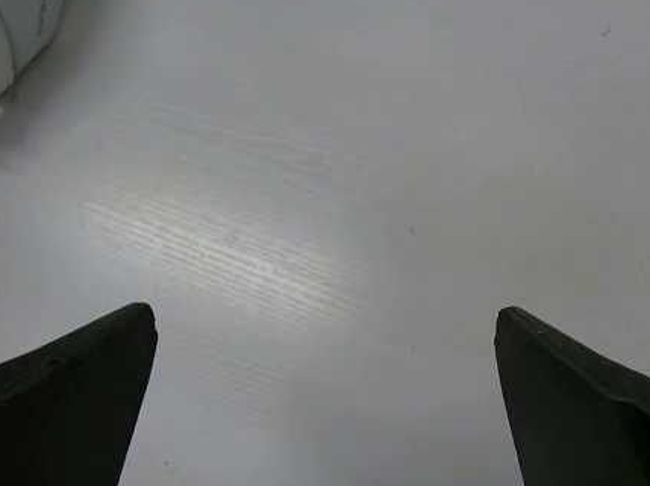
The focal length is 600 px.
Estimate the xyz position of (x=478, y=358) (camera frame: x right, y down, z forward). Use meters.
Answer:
(0.079, 0.060, 0.305)

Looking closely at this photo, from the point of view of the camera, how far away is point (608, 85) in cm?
32.6

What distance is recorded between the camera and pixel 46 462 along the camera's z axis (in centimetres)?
9.9

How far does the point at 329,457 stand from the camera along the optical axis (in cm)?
30.2

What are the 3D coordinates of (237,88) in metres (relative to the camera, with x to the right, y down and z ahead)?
(-0.050, -0.089, 0.345)

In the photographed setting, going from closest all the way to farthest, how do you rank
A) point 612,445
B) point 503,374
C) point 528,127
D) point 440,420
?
point 612,445
point 503,374
point 440,420
point 528,127

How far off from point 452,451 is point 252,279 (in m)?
0.137

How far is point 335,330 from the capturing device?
314 millimetres

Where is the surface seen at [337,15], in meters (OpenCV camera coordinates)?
(0.007, -0.134, 0.349)

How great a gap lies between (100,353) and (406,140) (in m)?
0.243

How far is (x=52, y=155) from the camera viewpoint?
34.7cm

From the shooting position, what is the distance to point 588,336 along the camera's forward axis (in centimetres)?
30.2

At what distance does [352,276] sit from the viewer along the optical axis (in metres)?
0.319

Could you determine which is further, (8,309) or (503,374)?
(8,309)

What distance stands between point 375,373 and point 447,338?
0.042 m

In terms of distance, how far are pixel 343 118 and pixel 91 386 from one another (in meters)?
0.248

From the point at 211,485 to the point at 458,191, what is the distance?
20.1 centimetres

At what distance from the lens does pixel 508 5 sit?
0.341 meters

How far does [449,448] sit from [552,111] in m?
0.191

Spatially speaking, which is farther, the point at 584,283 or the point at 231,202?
the point at 231,202

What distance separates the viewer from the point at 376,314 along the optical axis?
0.314 meters

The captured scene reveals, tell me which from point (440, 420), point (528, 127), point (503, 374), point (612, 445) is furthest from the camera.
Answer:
point (528, 127)
